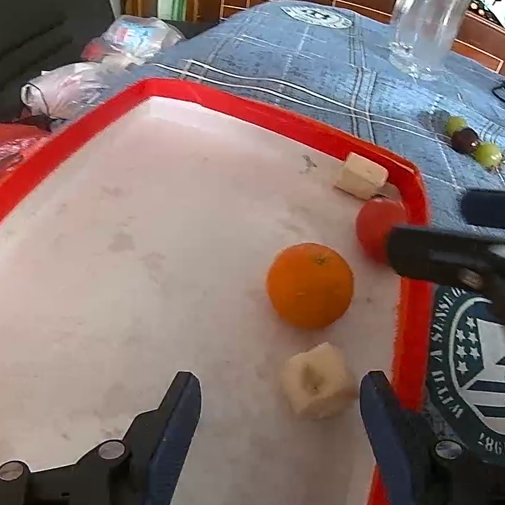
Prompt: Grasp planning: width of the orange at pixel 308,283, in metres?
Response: approximately 0.034 metres

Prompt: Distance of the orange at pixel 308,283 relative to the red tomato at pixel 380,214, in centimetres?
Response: approximately 6.7 centimetres

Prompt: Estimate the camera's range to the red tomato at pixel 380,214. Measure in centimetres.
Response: approximately 17.7 centimetres

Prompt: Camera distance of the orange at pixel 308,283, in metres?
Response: approximately 0.137 metres

